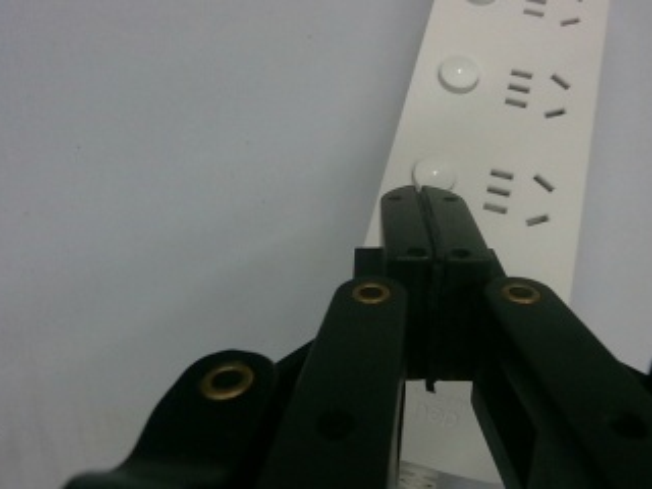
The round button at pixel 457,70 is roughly 0.015 meters across.
